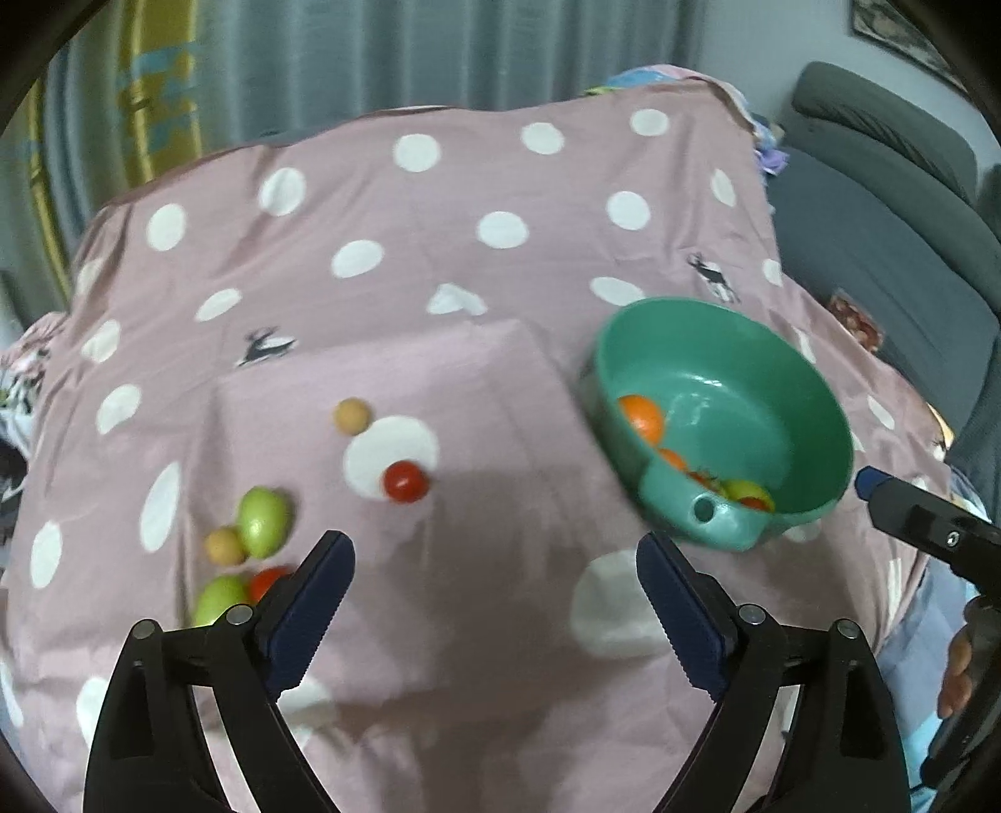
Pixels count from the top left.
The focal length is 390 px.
Would a 10 mm slot accommodate the small red tomato at 405,481 widthwise? -> no
Is the green fruit at 264,522 nearer the camera than the pink spotted cloth at 500,187, or is it the reverse? -> I'd say the green fruit.
Need to know the nearer one: the small red tomato at 405,481 or the tan ball-shaped fruit at 353,417. -> Pretty sure it's the small red tomato.
